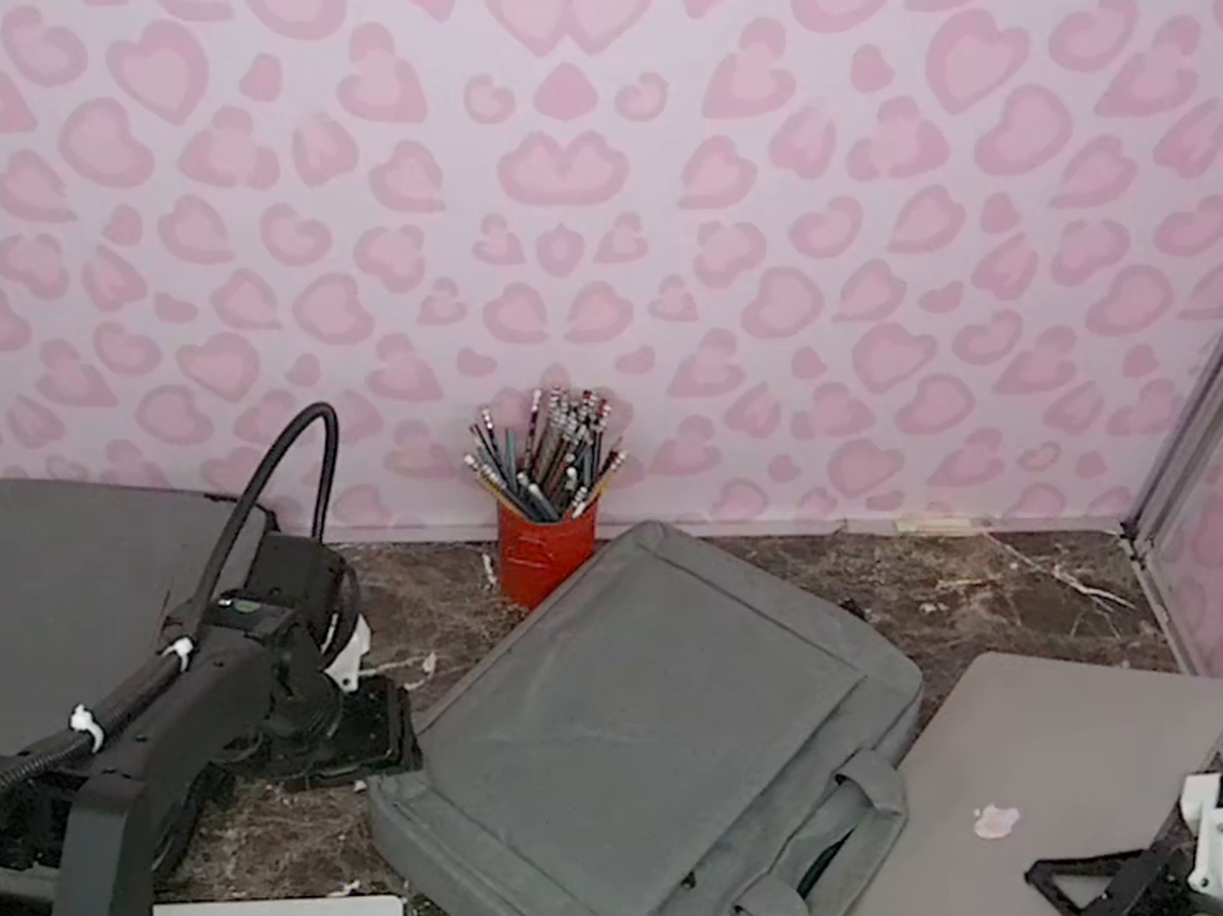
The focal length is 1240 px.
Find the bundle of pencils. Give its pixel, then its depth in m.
(550, 470), 1.113 m
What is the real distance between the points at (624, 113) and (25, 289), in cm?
52.3
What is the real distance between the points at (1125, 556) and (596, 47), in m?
0.73
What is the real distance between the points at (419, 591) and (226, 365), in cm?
27.3
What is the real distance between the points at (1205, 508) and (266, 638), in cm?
95.1
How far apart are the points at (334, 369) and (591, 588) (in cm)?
30.7
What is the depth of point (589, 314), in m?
1.09
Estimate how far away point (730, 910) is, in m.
0.90
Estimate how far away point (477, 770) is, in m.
0.99
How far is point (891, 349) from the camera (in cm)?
111.3
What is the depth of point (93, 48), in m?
0.91
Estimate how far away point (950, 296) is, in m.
1.07
